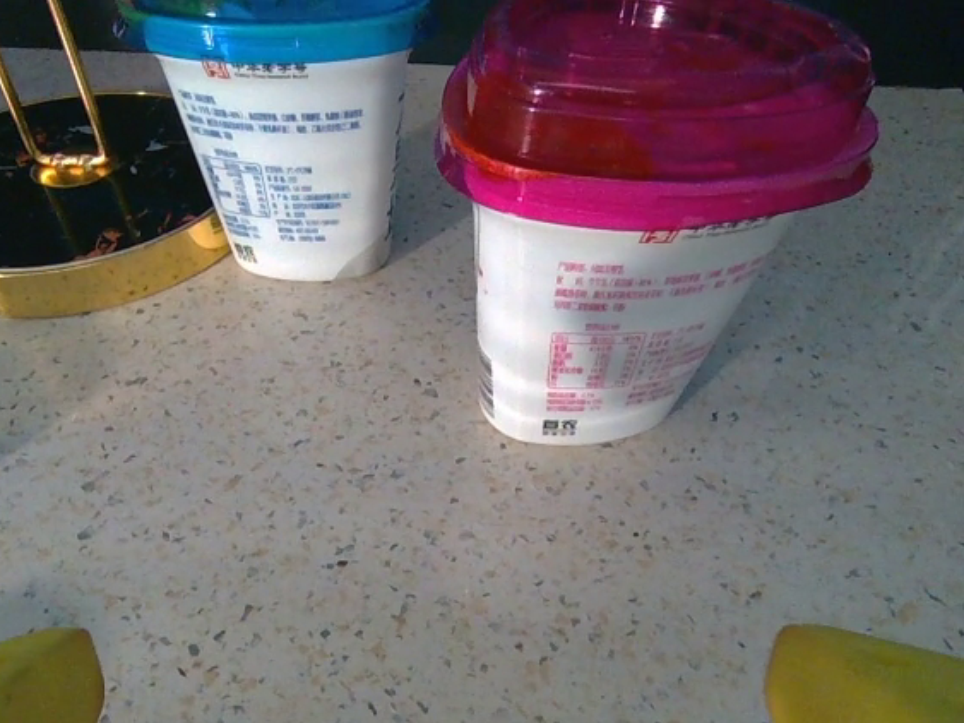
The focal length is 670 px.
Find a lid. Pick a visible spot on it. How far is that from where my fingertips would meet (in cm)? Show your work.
Where the fingertips would meet: at (431, 663), depth ≈ 9.3 cm
Lid: at (699, 89), depth ≈ 13.0 cm
Ahead = object depth - fingertip depth = 13.0 - 9.3 = 3.7 cm
Right of the fingertips ≈ 5.3 cm
Down from the fingertips ≈ -9.8 cm
Total distance = sqrt(ahead^2 + right^2 + down^2) = sqrt(3.7^2 + 5.3^2 + (-9.8)^2) = 11.7 cm
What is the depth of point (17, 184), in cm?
27.8
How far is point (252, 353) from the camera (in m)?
0.240
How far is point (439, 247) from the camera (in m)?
0.284
